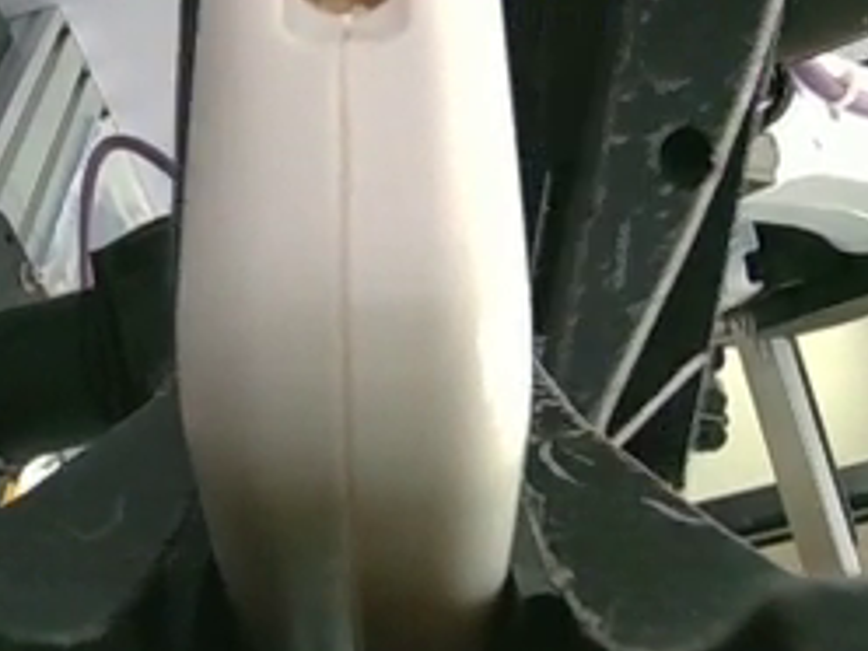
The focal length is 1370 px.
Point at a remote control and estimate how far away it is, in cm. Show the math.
Pixel: (348, 218)
Endpoints: (176, 337), (530, 337)
Span in the image = 530 - 176 = 354 px
Real span: about 1.7 cm
Depth = focal length * real span / span in the image = 1370 * 1.7 / 354 = 6.6 cm
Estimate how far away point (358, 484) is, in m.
0.062
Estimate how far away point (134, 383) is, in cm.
52.8
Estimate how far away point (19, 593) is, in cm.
7.3
